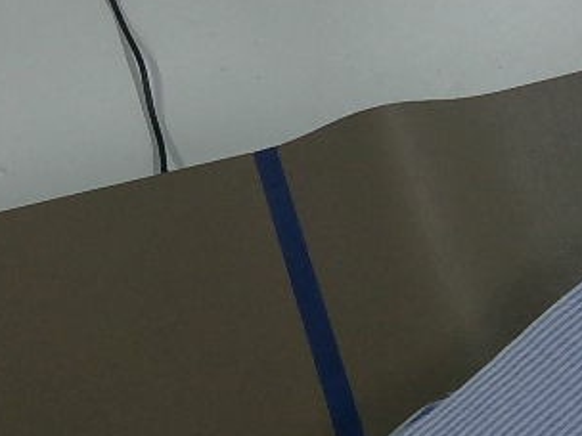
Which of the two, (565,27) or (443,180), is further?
(565,27)

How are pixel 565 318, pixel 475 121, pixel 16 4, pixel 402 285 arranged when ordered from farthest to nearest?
pixel 16 4
pixel 475 121
pixel 402 285
pixel 565 318

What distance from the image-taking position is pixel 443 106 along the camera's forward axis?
0.38 m

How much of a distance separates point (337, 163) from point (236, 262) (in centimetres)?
6.0

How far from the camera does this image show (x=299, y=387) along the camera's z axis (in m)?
0.33

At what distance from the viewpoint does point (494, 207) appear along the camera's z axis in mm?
360

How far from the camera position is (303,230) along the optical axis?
1.172 ft

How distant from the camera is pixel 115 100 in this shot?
0.51 meters

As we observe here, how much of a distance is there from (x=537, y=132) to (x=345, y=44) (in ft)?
0.59

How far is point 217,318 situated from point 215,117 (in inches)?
7.48

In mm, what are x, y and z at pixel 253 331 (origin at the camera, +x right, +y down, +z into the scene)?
(-14, 44, 340)

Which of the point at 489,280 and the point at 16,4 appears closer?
the point at 489,280

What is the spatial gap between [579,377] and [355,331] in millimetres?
84

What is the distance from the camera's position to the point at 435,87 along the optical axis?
51.1 cm

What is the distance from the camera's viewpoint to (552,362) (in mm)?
320

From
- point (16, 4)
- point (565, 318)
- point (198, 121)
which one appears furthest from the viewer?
point (16, 4)

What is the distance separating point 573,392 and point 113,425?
0.551ft

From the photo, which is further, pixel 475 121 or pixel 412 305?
pixel 475 121

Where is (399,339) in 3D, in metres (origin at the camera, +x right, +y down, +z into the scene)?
(0.041, 0.046, 0.336)

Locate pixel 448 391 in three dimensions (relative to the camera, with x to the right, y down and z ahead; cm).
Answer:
(5.8, 6.4, 32.7)

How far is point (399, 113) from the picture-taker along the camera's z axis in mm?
376

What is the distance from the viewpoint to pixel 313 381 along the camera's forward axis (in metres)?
0.33

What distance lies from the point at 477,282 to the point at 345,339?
57 mm
